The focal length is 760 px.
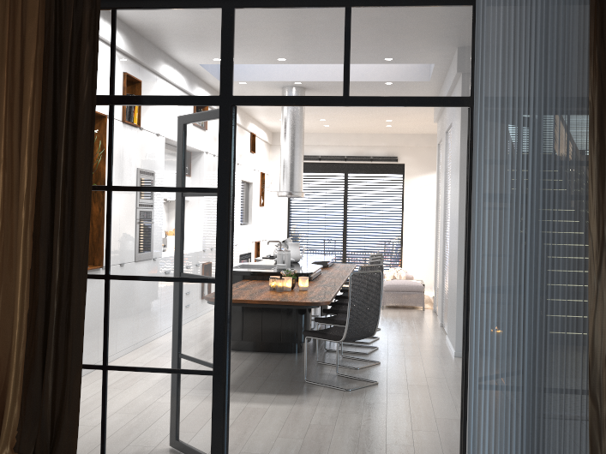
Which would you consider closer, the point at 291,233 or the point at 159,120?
the point at 159,120

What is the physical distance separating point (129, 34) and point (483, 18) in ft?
6.50

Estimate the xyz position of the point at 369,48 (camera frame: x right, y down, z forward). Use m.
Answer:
(0.37, -0.99, 4.20)

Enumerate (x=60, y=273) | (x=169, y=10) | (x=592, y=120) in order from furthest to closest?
(x=169, y=10) → (x=60, y=273) → (x=592, y=120)

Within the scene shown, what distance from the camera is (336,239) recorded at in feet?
55.8

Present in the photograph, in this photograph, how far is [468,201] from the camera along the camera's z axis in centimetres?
414

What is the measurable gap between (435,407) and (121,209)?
3.07 metres

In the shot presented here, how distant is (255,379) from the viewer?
688 centimetres

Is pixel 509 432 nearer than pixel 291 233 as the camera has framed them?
Yes

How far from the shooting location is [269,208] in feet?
55.7

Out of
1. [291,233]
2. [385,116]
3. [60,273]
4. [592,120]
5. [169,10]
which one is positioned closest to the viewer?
[592,120]

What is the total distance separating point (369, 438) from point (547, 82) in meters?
2.63

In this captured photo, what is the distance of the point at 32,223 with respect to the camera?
413 centimetres

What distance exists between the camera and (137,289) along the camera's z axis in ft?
14.3

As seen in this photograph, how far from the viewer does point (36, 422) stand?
4.08 meters

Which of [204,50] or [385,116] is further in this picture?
[385,116]

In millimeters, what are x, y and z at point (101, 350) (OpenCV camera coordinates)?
(-1165, 716, 4390)

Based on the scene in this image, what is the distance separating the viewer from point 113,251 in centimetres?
438

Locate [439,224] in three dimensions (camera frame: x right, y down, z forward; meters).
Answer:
(2.11, -0.03, 11.81)

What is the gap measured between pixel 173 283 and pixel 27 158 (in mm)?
1051

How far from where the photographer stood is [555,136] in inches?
152

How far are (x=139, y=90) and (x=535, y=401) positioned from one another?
2.73m

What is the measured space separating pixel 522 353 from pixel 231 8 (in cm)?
244
